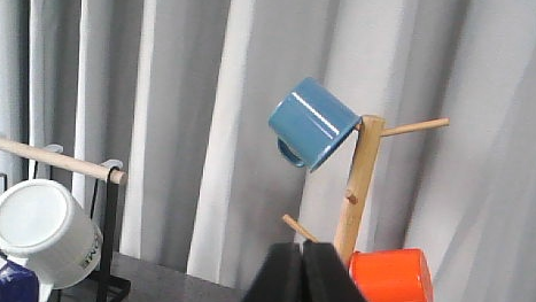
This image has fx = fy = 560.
Looking at the picture, what's the actual width of the cup at (311, 123)?
=> Probably around 7.1 centimetres.
